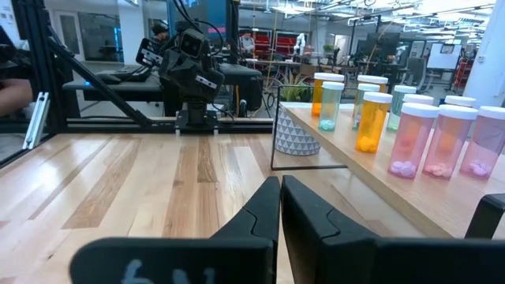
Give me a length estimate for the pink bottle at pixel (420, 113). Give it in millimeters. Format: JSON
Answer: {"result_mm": 63}
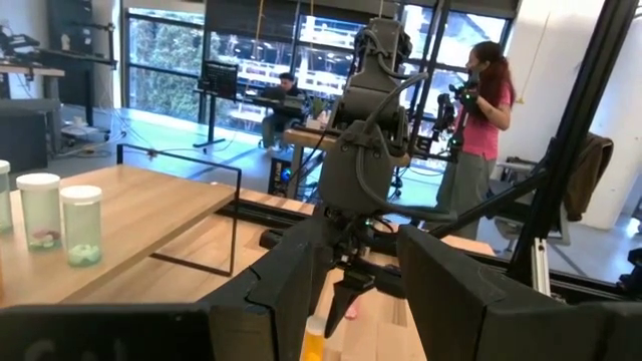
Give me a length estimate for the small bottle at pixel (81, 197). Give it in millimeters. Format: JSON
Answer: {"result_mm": 65}
